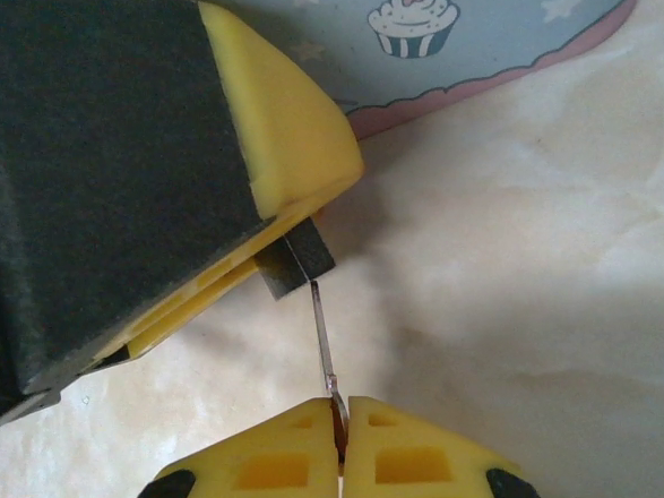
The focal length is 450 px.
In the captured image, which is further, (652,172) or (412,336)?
(412,336)

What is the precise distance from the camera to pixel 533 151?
9.5cm

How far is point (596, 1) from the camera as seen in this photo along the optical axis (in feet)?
0.274

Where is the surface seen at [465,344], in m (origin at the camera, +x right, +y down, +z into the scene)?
(0.028, 0.020, 0.095)

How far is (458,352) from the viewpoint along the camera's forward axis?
0.095 meters

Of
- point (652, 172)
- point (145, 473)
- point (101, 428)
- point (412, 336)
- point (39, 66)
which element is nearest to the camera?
point (39, 66)

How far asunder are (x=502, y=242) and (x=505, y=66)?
39mm

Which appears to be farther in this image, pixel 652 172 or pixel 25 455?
pixel 25 455

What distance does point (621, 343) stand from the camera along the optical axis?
0.077 metres

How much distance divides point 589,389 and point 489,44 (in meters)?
0.070

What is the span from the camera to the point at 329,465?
65mm

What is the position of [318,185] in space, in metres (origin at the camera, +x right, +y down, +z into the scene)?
(-0.003, -0.012, 0.083)

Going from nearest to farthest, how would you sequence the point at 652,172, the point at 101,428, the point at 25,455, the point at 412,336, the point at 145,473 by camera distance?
the point at 652,172 < the point at 412,336 < the point at 145,473 < the point at 101,428 < the point at 25,455

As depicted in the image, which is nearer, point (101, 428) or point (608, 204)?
point (608, 204)

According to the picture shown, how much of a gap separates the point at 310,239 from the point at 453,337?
1.49 inches

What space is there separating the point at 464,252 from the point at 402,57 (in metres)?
0.044

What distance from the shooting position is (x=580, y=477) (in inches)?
2.98

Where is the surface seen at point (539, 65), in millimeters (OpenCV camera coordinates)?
(45, -40, 97)

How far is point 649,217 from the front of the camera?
0.258ft

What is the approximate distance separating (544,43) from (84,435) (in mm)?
219

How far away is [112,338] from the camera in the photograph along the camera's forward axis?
0.207 ft

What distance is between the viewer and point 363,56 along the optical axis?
0.095 meters

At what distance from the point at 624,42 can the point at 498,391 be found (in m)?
0.074
